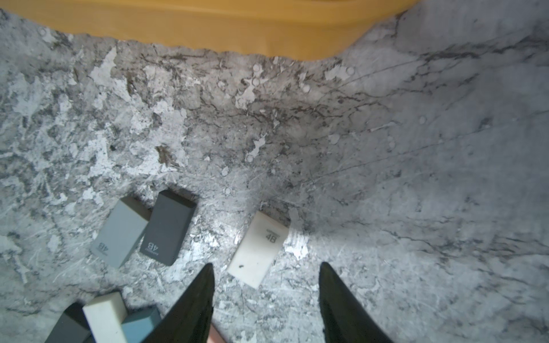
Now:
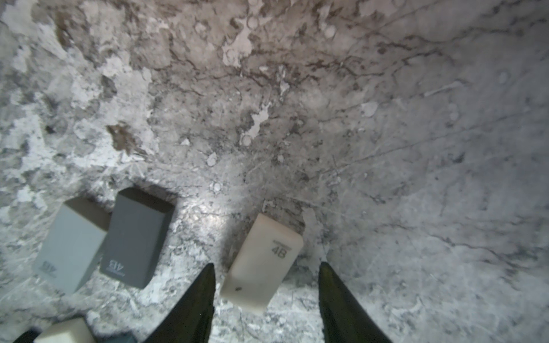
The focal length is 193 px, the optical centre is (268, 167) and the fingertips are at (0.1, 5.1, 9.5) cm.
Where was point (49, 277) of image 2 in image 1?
[102, 256]
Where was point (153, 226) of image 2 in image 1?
[181, 218]
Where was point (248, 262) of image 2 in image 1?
[249, 247]
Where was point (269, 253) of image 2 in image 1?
[264, 240]
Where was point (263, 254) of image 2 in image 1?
[260, 241]
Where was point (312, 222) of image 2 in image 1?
[295, 218]
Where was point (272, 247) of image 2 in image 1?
[266, 235]
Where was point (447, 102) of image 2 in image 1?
[386, 135]
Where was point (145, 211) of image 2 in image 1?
[178, 206]
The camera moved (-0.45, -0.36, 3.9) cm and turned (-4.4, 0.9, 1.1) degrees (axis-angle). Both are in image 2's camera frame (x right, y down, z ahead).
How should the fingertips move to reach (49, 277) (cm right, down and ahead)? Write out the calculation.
In image 1: (102, 256)
Lens distortion: small
Corrected for the turn = (102, 256) rotated by (4.4, -0.9, -1.1) degrees = (104, 243)
Parallax in x = 104 - 49 = 55 px
Pixels from centre = 104 - 268 = -164 px
Depth = (focal length · move right - pixels from centre · move ahead) / parallax = (193 · (-0.45) - (-164) · 3.9) / 55 = (-86.85 - (-639.6)) / 55 = 552.75 / 55 = 10.1 cm
Right of the camera ≈ -11.5 cm
Down from the camera ≈ 5.5 cm
From the fingertips = (right, down, depth) - fingertips = (-11.5, 5.5, 10.1) - (0.1, 5.1, 9.5) = (-11.6, 0.4, 0.6) cm
Between the fingers? no
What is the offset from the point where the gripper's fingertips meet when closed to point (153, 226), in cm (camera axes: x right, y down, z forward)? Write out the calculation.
In image 1: (181, 218)
Lens distortion: small
Corrected for the turn = (181, 218) rotated by (4.4, -0.9, -1.1) degrees = (180, 204)
Parallax in x = 180 - 153 = 27 px
Pixels from centre = 180 - 268 = -88 px
Depth = (focal length · move right - pixels from centre · move ahead) / parallax = (193 · (-0.45) - (-88) · 3.9) / 27 = (-86.85 - (-343.2)) / 27 = 256.35 / 27 = 9.5 cm
Right of the camera ≈ -5.6 cm
Down from the camera ≈ 2.7 cm
From the fingertips = (right, down, depth) - fingertips = (-5.6, 2.7, 9.5) - (0.1, 5.1, 9.5) = (-5.7, -2.4, 0.0) cm
Between the fingers? no
